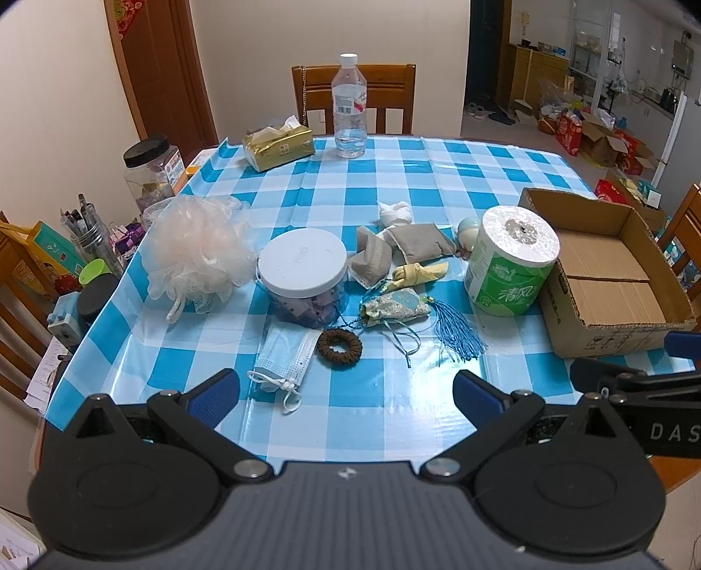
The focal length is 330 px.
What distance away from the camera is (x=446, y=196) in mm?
524

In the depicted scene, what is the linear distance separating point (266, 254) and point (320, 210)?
0.19 meters

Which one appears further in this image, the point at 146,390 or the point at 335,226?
the point at 335,226

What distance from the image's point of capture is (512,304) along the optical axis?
339 millimetres

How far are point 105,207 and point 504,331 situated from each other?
1429mm

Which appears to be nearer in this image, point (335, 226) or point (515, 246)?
point (515, 246)

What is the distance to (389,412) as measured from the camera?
0.30m

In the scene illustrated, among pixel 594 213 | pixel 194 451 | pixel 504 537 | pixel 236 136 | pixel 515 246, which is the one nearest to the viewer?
pixel 504 537

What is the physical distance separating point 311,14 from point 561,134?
2.54 m

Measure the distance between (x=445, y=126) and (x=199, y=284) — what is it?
2.15 metres

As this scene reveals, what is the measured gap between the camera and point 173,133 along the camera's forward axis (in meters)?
1.75

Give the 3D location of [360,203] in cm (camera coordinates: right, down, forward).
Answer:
(2.1, -14.6, 51.5)

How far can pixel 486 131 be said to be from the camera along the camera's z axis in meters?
2.50

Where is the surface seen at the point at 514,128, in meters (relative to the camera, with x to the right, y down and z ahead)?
(1.642, -1.626, 2.617)

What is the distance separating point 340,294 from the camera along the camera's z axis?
0.35 m

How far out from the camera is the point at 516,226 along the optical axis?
1.051 feet

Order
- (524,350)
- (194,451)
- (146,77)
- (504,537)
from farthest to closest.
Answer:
(146,77), (524,350), (194,451), (504,537)

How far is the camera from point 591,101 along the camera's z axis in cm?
243.3

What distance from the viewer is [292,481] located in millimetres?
54

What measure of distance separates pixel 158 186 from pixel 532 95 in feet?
12.55

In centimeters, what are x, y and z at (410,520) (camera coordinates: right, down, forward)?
(1.0, 3.7, 4.4)

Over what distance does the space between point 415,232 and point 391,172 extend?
207mm

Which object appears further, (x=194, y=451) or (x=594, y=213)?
(x=594, y=213)
